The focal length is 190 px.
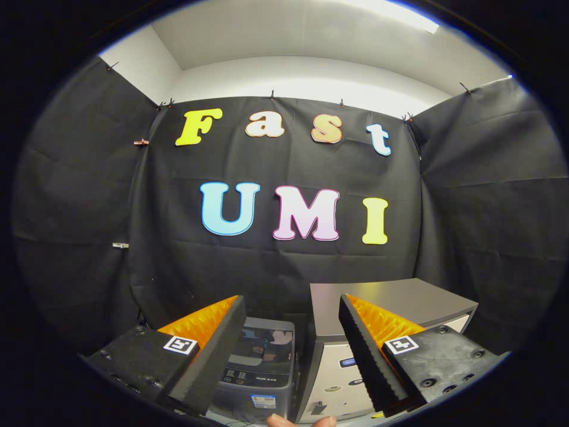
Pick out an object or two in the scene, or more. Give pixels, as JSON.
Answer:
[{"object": "small grey top-loading washing machine", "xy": [261, 367]}]

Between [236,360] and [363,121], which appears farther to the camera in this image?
[363,121]

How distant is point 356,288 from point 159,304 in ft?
3.574

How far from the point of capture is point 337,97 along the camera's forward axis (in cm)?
111.7

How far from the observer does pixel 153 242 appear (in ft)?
2.956

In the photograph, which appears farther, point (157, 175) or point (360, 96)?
point (360, 96)

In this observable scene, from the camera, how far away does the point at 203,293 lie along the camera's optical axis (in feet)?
2.884

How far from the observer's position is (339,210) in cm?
101.0

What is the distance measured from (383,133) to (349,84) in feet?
1.811

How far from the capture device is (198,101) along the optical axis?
1018 mm

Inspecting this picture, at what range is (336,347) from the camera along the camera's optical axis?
0.233m

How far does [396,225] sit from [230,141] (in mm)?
1106

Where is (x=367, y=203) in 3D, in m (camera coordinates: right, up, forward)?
(0.466, 0.067, 1.020)

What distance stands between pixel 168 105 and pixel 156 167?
58.2 cm

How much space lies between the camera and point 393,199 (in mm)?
1023

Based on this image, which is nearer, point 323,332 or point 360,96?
point 323,332

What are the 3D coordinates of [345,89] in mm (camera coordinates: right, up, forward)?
(433, 1074, 1117)

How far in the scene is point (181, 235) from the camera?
3.004 feet
